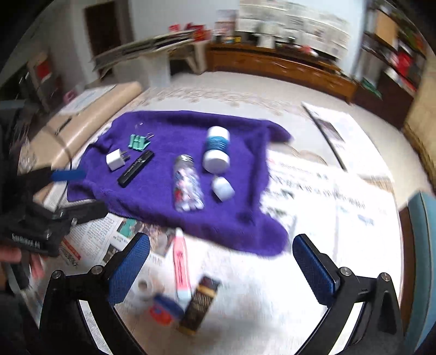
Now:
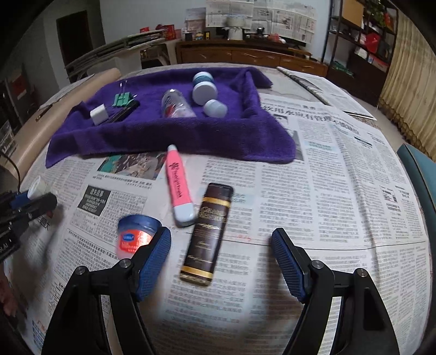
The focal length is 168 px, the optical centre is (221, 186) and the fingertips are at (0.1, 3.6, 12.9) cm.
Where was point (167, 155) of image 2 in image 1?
[174, 239]
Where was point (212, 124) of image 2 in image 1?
[213, 227]
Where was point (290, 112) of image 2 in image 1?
[299, 186]
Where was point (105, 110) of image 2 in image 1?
[121, 157]
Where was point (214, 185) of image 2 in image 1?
[207, 279]
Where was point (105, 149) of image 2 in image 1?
[122, 213]
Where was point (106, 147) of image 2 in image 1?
[123, 212]
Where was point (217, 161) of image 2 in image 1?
[215, 251]
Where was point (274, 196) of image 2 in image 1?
[252, 289]
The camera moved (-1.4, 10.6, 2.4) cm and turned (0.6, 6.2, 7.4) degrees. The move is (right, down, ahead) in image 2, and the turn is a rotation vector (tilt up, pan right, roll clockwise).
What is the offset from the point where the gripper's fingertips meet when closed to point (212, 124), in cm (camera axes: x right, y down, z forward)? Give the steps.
Match in image 1: (213, 227)
Lens distortion: small
Corrected for the turn = (213, 227) rotated by (-0.6, -6.2, -7.4) degrees = (200, 231)
Disparity in y = 231 − 124 = 107 px
Pixels from centre = 231 − 186 = 45 px
Depth = (focal length × move down − pixels from centre × move ahead) ÷ disparity = (168 × 10.6 − 45 × 2.4) ÷ 107 = (1780.8 − 108) ÷ 107 = 1672.8 ÷ 107 = 15.6 cm
Right of the camera ≈ -0.9 cm
Down from the camera ≈ -6.1 cm
Offset = (right, down, depth) − fingertips = (-0.9, -6.1, 15.6) − (0.1, 3.6, 12.9) = (-1.0, -9.7, 2.7) cm
Between the fingers? no
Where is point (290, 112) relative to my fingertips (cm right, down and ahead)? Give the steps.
Match in image 1: (299, 186)
Lens distortion: too large to triangulate
Depth ≈ 23.3 cm
Right of the camera ≈ 11.0 cm
Down from the camera ≈ -11.7 cm
Offset = (right, down, depth) − fingertips = (11.0, -11.7, 23.3) − (0.1, 3.6, 12.9) = (10.9, -15.3, 10.4) cm
Between the fingers? no
